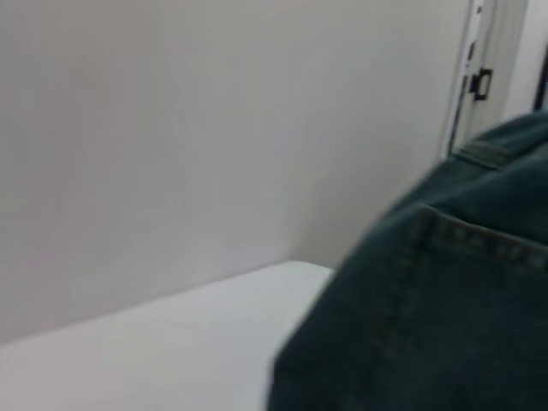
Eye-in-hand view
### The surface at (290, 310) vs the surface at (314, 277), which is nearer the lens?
the surface at (290, 310)

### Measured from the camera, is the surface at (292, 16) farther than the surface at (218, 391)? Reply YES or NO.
YES

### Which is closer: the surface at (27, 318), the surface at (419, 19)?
the surface at (27, 318)

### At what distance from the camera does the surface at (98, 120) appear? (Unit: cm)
42.2 cm

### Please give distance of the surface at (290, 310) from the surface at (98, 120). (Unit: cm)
27.8 cm

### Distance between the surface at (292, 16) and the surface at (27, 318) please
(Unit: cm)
42.0 cm

